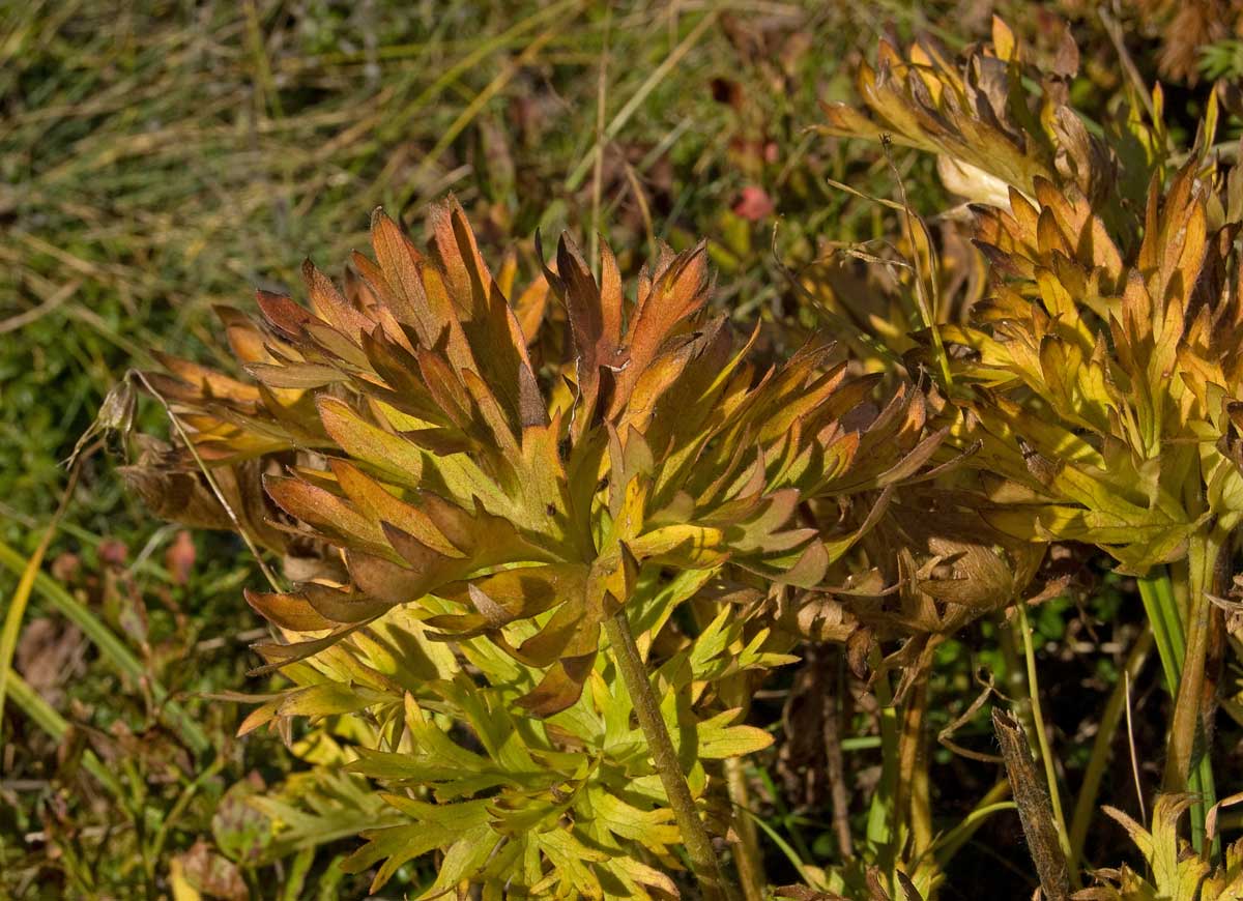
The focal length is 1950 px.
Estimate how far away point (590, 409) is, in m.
0.366
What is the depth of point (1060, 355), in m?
0.394
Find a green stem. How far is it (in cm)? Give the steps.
Location: (1193, 686)
Endpoints: (1195, 847), (1204, 534)
Size in pixels = sqrt((1204 - 1195)**2 + (847 - 534)**2) = 313 px
Actual size ~ 6.5 cm
Depth = focal length * actual size / size in pixels = 1950 * 6.5 / 313 = 40.5 cm
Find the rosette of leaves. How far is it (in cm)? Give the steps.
Location: (527, 447)
Endpoints: (179, 416), (906, 466)
Size in pixels = sqrt((906 - 179)**2 + (466 - 416)**2) = 729 px
Actual size ~ 14.0 cm
Depth = focal length * actual size / size in pixels = 1950 * 14.0 / 729 = 37.4 cm
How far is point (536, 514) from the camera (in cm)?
37.4
